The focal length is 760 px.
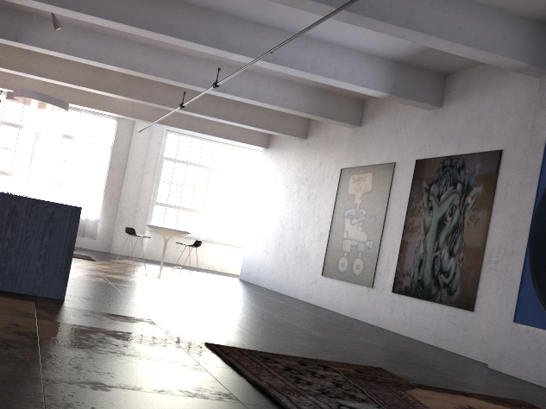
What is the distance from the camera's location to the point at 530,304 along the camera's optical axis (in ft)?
27.5

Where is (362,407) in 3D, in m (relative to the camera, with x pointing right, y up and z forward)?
(0.55, -1.24, 4.63)

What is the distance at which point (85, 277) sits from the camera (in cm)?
1110

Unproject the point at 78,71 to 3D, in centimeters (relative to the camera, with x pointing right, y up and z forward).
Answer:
(-396, 271, 1564)

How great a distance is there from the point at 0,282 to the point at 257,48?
504cm

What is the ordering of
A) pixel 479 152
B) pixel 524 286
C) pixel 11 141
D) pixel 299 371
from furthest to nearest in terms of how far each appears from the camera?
pixel 11 141
pixel 479 152
pixel 524 286
pixel 299 371

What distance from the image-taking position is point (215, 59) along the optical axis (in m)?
13.4

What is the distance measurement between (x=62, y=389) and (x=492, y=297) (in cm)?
682

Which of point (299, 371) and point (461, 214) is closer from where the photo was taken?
point (299, 371)

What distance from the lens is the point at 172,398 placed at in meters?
4.05

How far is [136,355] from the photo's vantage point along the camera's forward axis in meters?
5.21

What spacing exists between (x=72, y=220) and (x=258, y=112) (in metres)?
9.52

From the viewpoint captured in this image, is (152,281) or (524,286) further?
(152,281)

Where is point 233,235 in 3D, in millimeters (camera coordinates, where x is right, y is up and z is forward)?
(-1186, -917, 22732)

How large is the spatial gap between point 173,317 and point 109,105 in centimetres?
1159

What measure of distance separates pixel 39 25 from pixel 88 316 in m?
7.39

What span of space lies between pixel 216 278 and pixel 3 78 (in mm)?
6858

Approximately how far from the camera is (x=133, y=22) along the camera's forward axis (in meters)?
10.2

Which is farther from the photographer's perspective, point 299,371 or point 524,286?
point 524,286

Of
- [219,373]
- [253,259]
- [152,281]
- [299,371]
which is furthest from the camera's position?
[253,259]

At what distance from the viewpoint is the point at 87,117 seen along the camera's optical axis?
21.1m

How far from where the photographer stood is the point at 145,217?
2163 centimetres

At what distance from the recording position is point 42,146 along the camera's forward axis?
20.8m
